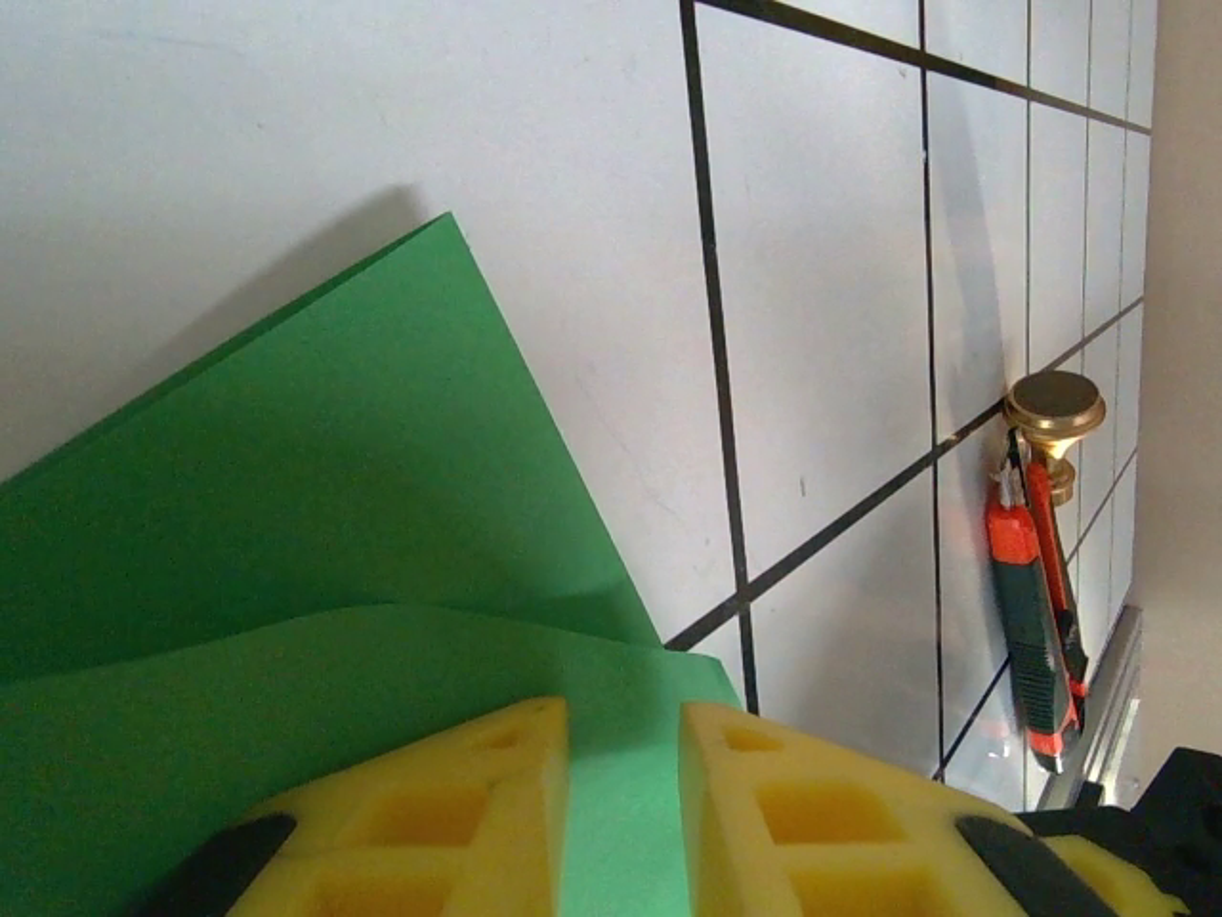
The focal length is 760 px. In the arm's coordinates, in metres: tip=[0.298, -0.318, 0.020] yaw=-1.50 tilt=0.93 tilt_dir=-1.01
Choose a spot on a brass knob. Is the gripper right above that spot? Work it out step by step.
Brass knob: pixel (1054, 407)
Going straight down, the gripper lands at: (584, 725)
Error right in the picture ≈ 0.205 m
Error up in the picture ≈ 0.042 m
Picture right, in the arm's axes = (cos(yaw), sin(yaw)) = (cos(-1.50), sin(-1.50)) = (0.071, -0.997)
Picture up, in the arm's axes = (-sin(yaw), cos(yaw)) = (0.997, 0.071)
Move = error right · picture right + error up · picture up = 0.205 · (0.071, -0.997) + 0.042 · (0.997, 0.071) = (0.056, -0.201) m
Goal = tip + move = (0.298, -0.318) + (0.056, -0.201) = (0.354, -0.519) m
Distance to move = √(0.056² + (-0.201)²) = 0.209 m
Lined up (within 0.02 m)? 0.209 ≥ 0.02, so no
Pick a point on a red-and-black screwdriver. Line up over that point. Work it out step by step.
Red-and-black screwdriver: pixel (1032, 612)
Going straight down, the gripper lands at: (584, 725)
Error right in the picture ≈ 0.219 m
Error up in the picture ≈ -0.030 m (measured parallel to the ground, though from here the point appears above the landing spot)
Picture right, in the arm's axes = (cos(yaw), sin(yaw)) = (cos(-1.50), sin(-1.50)) = (0.071, -0.997)
Picture up, in the arm's axes = (-sin(yaw), cos(yaw)) = (0.997, 0.071)
Move = error right · picture right + error up · picture up = 0.219 · (0.071, -0.997) + (-0.030) · (0.997, 0.071) = (-0.014, -0.220) m
Goal = tip + move = (0.298, -0.318) + (-0.014, -0.220) = (0.284, -0.538) m
Distance to move = √((-0.014)² + (-0.220)²) = 0.220 m
Lined up already (within 0.02 m)? 0.220 ≥ 0.02, so no
